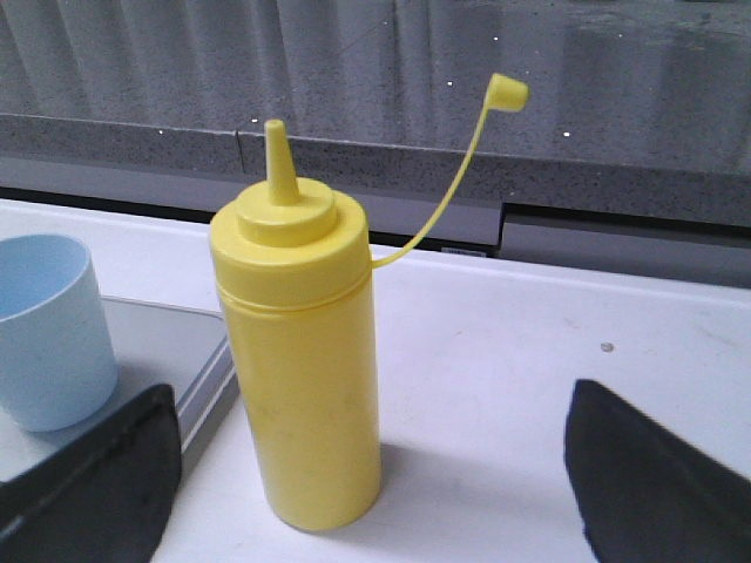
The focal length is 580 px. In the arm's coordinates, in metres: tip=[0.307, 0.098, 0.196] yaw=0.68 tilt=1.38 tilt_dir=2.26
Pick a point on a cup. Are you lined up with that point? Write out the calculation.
Cup: pixel (59, 368)
Where the gripper would land if lowered straight down: below the picture
Error right in the picture ≈ -0.159 m
Error up in the picture ≈ 0.130 m
Picture right, in the arm's axes = (cos(yaw), sin(yaw)) = (cos(0.68), sin(0.68)) = (0.778, 0.629)
Picture up, in the arm's axes = (-sin(yaw), cos(yaw)) = (-0.629, 0.778)
Move = error right × picture right + error up × picture up = -0.159 × (0.778, 0.629) + 0.130 × (-0.629, 0.778) = (-0.205, 0.001) m
New position = tip + move = (0.307, 0.098) + (-0.205, 0.001) = (0.102, 0.099) m
Distance to move = √((-0.205)² + 0.001²) = 0.205 m
Lined up (within 0.02 m)? 0.205 ≥ 0.02, so no
